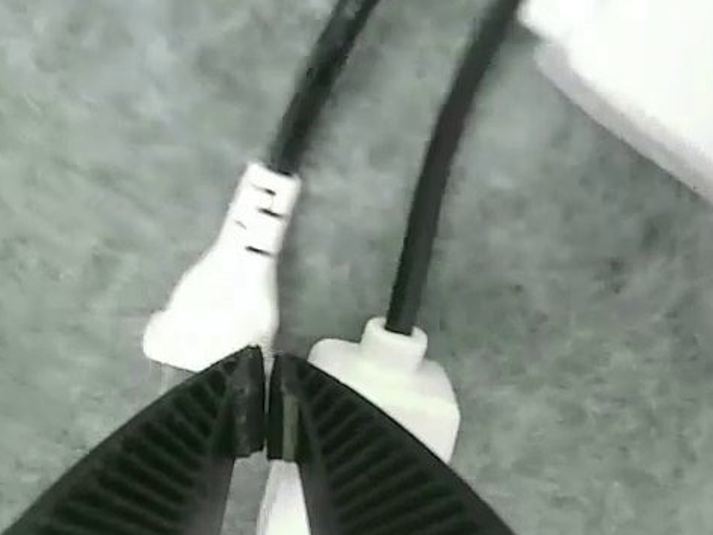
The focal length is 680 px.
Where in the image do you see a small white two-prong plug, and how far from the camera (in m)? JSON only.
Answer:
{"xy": [219, 304], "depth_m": 0.142}

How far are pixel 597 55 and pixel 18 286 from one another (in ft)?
0.41

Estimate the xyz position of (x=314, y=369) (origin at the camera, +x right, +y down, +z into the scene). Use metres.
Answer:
(-0.008, 0.019, 0.125)

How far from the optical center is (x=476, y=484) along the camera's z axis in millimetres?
178

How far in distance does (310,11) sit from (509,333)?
8.4 centimetres

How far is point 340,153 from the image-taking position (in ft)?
0.47

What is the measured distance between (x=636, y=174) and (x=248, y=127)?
0.272ft

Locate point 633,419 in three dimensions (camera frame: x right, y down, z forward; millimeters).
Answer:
(67, 37, 175)

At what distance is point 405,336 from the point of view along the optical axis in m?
0.15

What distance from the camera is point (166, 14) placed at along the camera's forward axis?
0.13 meters

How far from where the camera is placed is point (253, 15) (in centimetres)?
13.0

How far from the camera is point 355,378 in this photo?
5.72 inches

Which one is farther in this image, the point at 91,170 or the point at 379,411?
the point at 91,170

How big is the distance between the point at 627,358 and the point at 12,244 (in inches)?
5.55

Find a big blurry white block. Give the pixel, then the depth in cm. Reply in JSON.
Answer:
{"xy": [685, 67], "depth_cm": 12.9}

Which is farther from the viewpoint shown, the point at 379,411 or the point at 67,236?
the point at 67,236

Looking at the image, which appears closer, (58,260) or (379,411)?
(379,411)

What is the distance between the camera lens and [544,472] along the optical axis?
178 mm

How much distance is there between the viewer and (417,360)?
5.87 inches
